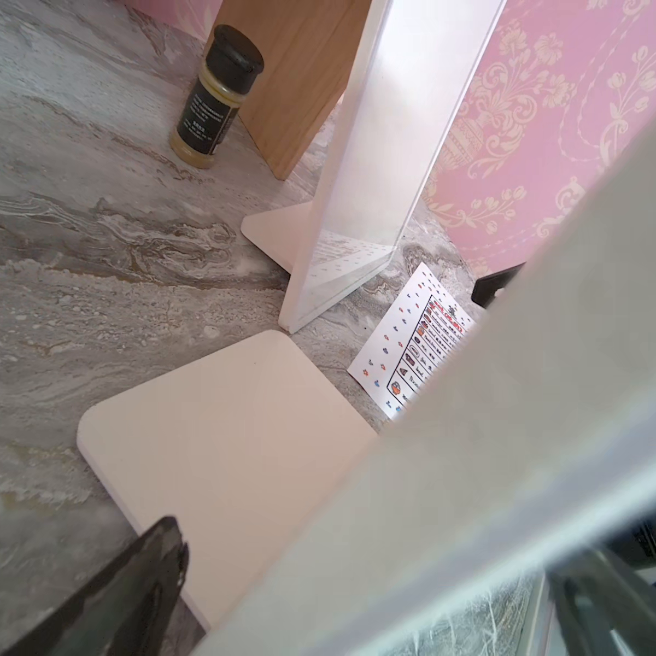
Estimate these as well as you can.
gripper lateral delta to the small dark bottle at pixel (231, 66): left by 104 mm
forward gap from the jaw tips along the approach axis to the small dark bottle: 280 mm
